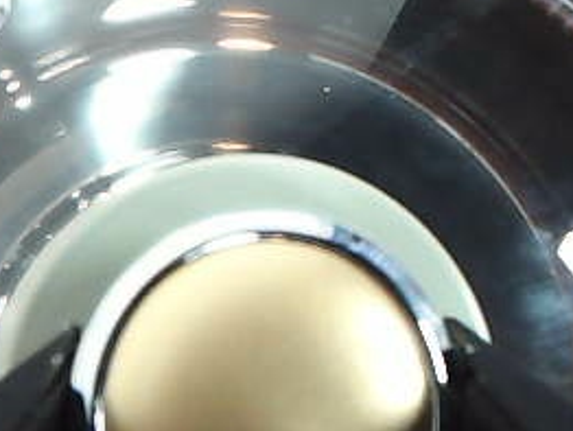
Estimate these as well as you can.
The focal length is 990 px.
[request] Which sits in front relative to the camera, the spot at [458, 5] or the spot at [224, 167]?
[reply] The spot at [224, 167].
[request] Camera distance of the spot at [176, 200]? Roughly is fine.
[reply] Approx. 14 cm.
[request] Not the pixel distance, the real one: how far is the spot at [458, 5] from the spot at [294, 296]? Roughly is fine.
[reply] Approx. 11 cm.
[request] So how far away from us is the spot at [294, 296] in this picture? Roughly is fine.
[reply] Approx. 12 cm.
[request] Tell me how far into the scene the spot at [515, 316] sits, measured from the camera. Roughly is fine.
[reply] Approx. 20 cm.
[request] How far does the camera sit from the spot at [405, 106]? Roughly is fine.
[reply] Approx. 22 cm.
